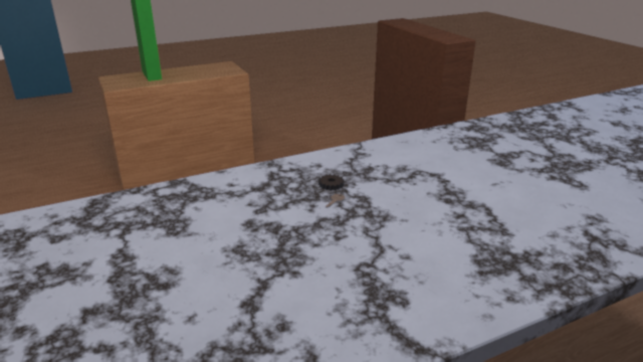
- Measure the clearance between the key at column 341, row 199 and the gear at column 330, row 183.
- Roughly 0.6 inches
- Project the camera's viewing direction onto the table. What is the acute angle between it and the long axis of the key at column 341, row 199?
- Roughly 35°
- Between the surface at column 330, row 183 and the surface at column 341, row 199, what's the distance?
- Roughly 1.8 inches
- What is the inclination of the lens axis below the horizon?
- Roughly 28°
